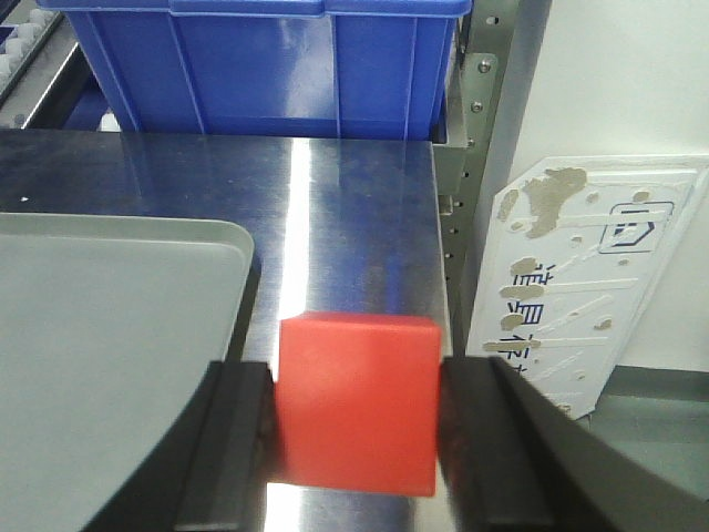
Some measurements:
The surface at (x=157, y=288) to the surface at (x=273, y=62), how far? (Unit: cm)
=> Around 23.5 cm.
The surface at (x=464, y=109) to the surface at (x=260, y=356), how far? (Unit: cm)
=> Around 43.3 cm.
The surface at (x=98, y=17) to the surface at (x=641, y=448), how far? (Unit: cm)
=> Around 126.3 cm.
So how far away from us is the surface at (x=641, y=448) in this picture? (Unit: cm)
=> Around 118.4 cm.
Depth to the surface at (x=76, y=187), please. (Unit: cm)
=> I'd say 48.6 cm.
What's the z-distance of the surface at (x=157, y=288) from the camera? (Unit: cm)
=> It's 38.5 cm away.
